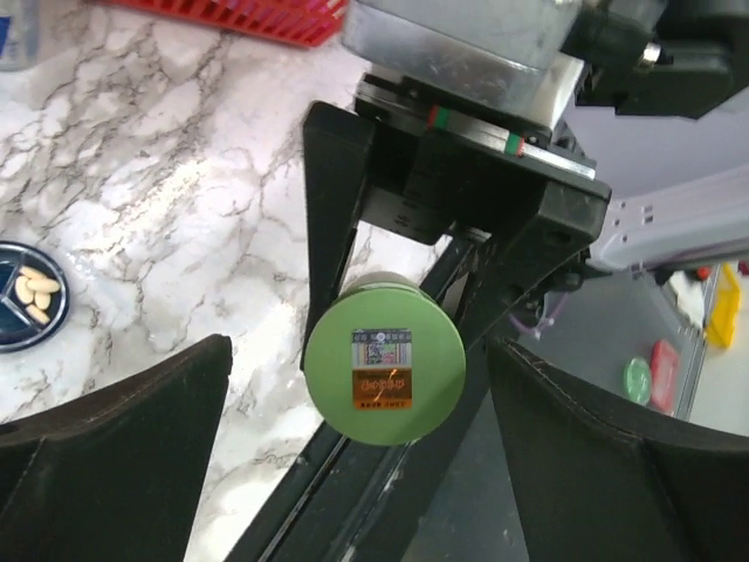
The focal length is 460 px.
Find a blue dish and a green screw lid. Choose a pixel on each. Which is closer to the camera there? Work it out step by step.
Blue dish: pixel (21, 333), depth ≈ 30.2 cm
Green screw lid: pixel (386, 354), depth ≈ 13.6 cm
Compare the depths: 13.6 < 30.2
Closer to the camera: green screw lid
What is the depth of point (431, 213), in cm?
19.0
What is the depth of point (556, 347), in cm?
64.8
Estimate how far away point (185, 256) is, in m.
0.381
